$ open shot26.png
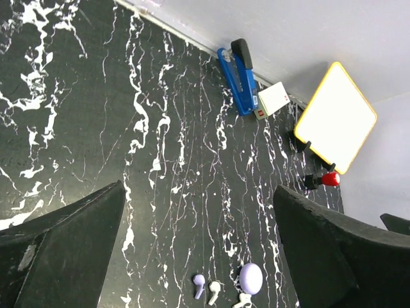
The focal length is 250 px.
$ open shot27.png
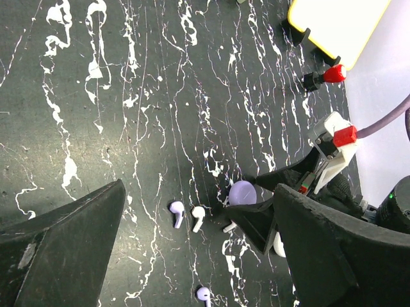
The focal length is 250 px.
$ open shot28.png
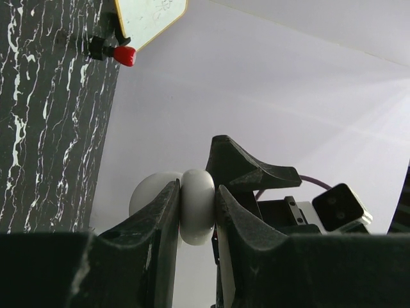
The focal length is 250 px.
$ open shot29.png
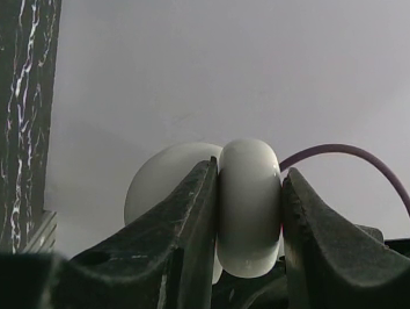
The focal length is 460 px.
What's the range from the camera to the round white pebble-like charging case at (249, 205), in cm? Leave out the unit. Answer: 13.0
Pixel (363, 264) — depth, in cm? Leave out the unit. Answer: 7.1
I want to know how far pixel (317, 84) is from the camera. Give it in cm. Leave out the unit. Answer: 71.3
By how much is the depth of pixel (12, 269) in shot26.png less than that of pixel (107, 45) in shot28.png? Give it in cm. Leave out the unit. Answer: 39.9
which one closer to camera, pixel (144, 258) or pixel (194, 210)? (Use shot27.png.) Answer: pixel (144, 258)
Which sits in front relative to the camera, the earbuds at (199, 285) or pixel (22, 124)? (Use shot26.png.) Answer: pixel (22, 124)
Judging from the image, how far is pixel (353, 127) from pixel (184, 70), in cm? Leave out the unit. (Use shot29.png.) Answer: 29.0
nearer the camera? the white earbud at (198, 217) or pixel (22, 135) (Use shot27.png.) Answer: pixel (22, 135)
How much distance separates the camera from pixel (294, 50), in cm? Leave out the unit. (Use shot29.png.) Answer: 69.8
